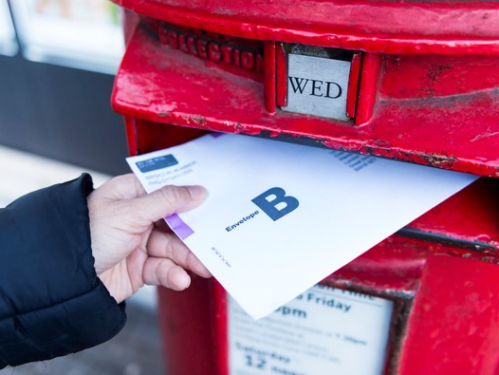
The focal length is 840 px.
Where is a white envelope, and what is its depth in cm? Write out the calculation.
Position in the image: (286, 208)
Edge pixels: (144, 188), (474, 179)
Span in the image = √((474 - 144)² + (188 - 179)²) = 330 px
True span ≈ 23.5 cm
Depth = focal length · true span / span in the image = 840 · 23.5 / 330 = 59.8 cm
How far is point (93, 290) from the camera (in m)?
0.607
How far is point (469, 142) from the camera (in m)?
0.525
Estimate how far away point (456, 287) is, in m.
0.619
